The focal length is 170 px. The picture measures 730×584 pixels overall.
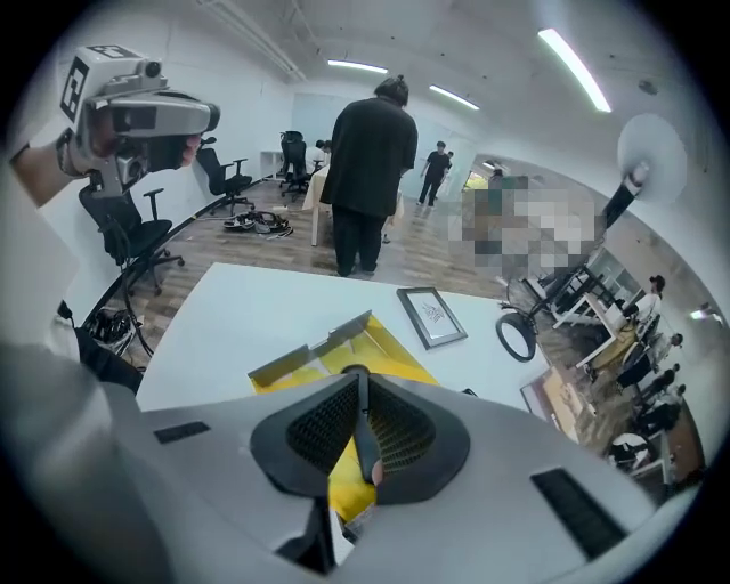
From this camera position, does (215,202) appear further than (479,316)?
Yes

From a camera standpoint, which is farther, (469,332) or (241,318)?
(469,332)

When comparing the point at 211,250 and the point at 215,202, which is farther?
the point at 215,202

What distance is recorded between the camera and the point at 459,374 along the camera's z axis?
0.284 metres

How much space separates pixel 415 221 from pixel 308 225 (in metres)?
2.191

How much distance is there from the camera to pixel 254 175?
3184mm

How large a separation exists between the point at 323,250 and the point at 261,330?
1717mm

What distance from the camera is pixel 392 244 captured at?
7.690 feet

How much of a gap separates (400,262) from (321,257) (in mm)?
946

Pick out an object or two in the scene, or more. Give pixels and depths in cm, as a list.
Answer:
- yellow container [399, 350]: 25.2 cm

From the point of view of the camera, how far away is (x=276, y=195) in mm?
2930

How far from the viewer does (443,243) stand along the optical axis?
9.328ft

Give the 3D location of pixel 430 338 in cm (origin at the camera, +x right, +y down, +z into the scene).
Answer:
(12.9, 8.8, 31.3)

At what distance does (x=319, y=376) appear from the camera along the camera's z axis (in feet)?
0.765

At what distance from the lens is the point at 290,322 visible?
0.948 ft

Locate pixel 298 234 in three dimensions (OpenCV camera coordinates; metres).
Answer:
(-0.804, -0.717, 2.010)

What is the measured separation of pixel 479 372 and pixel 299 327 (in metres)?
0.362

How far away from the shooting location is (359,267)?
71.35 inches
